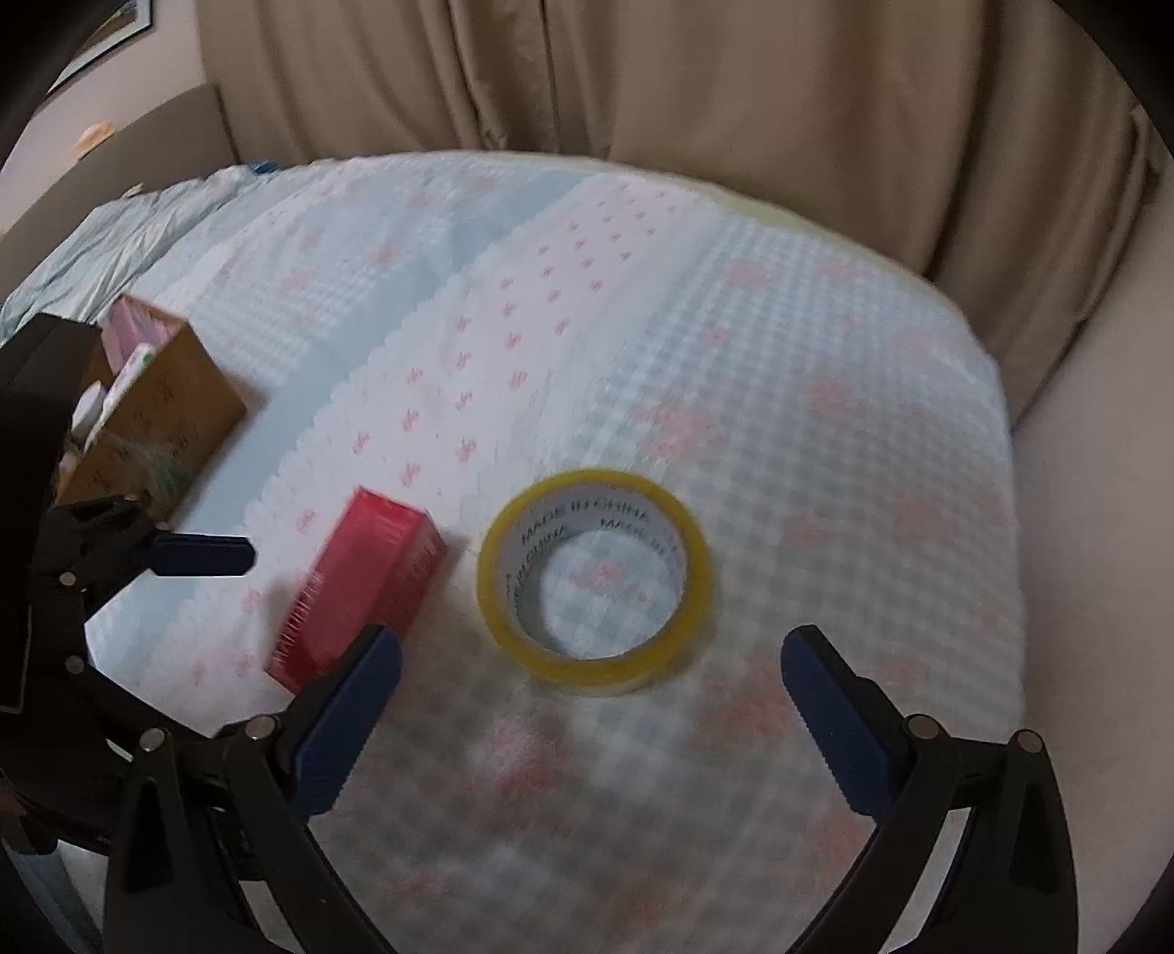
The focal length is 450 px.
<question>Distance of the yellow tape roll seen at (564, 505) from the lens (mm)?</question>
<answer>~198 millimeters</answer>
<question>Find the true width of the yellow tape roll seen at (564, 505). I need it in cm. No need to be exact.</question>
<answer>~9 centimeters</answer>
